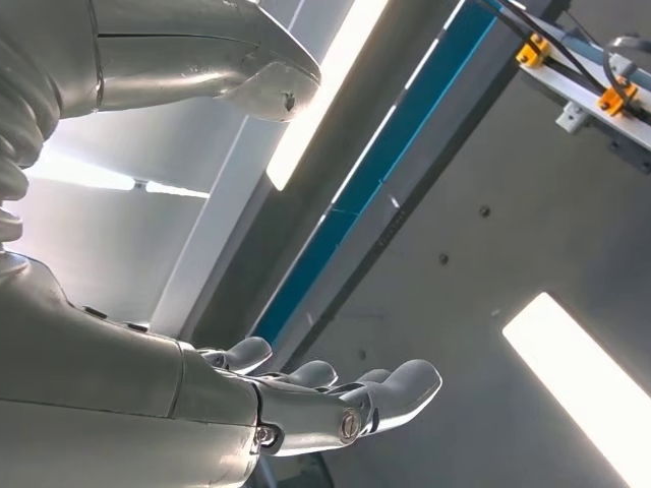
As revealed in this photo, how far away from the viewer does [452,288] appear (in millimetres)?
2412

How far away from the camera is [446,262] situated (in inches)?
96.50

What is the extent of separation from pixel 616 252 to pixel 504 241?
0.485 meters

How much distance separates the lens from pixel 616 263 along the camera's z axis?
186.1cm

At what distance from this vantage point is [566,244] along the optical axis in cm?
200.9

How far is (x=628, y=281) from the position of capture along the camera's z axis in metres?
1.830

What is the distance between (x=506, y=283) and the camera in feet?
7.211

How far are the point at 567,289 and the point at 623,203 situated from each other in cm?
41.7

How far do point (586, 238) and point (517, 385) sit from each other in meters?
0.742

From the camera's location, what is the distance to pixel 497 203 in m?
2.261

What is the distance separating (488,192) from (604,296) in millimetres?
714

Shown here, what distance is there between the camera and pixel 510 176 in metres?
2.225

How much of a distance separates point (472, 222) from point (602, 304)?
707 mm

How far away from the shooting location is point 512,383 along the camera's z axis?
2.145 metres

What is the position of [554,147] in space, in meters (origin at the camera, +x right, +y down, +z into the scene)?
(1.044, -0.438, 2.078)

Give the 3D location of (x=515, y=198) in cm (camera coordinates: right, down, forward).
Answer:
(91.2, -21.8, 219.8)

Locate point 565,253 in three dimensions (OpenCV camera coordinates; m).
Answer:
(1.053, 0.043, 2.011)

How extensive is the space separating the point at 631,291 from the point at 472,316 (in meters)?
0.711
